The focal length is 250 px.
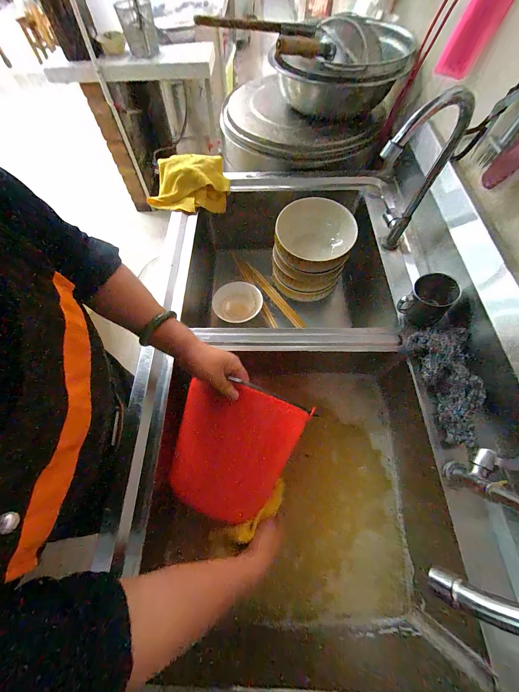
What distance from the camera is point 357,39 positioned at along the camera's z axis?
2.337 feet

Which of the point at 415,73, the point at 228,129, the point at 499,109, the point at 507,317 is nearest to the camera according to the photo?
the point at 499,109

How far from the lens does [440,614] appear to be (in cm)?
41.6

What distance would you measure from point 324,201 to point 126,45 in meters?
1.514

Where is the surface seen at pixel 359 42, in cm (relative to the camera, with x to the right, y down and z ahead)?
(26.0, -79.7, 70.4)

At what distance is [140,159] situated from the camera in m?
1.671

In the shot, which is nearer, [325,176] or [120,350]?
[120,350]

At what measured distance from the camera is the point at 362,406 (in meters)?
0.570

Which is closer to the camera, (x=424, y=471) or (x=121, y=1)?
(x=424, y=471)

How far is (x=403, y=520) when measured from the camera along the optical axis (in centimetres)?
49.7

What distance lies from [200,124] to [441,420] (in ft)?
6.959

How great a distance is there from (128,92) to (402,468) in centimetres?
228.3

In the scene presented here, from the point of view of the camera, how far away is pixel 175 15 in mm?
1436

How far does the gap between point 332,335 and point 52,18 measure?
6.189ft

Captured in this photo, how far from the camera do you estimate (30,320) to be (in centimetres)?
24.9

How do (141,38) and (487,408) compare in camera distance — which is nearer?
(487,408)

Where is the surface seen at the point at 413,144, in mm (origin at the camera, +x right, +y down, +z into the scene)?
(370, -486, 645)

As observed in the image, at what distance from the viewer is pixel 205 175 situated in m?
0.679

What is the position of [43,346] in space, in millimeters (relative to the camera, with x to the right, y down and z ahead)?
(-233, 1, 259)

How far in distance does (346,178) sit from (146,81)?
1.531 m

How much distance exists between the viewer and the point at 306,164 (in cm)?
78.1

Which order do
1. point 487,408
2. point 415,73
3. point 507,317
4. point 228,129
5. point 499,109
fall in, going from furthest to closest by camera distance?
point 228,129 → point 415,73 → point 507,317 → point 499,109 → point 487,408

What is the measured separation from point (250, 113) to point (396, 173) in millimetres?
516
